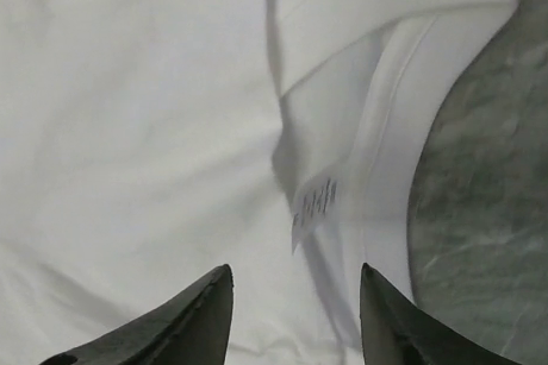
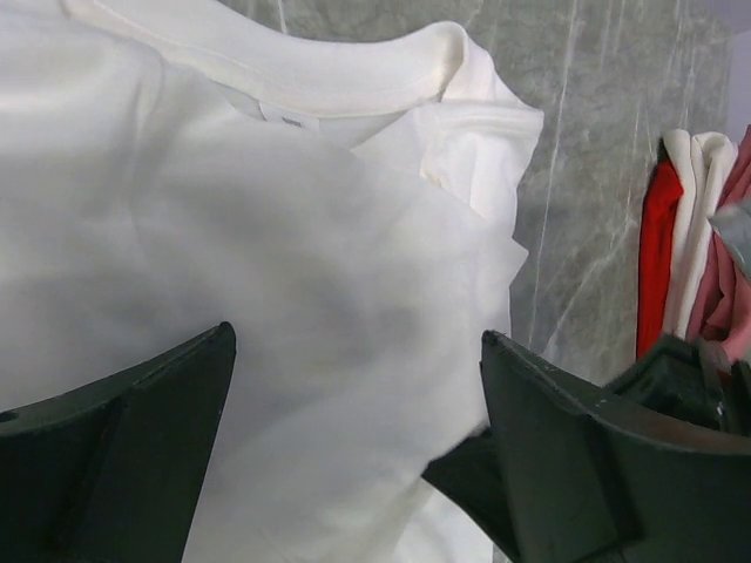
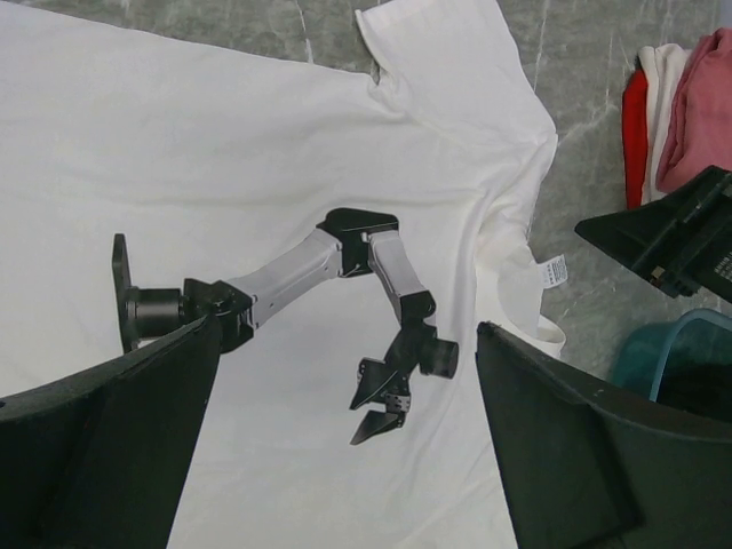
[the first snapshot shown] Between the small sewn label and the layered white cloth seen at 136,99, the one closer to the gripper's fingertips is the small sewn label.
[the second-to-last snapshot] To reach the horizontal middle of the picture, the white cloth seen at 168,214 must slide right.
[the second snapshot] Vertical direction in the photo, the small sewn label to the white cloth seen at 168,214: down.
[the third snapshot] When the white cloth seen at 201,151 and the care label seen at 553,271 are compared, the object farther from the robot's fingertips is the care label.
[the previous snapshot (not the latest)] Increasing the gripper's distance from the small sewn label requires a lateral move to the right.
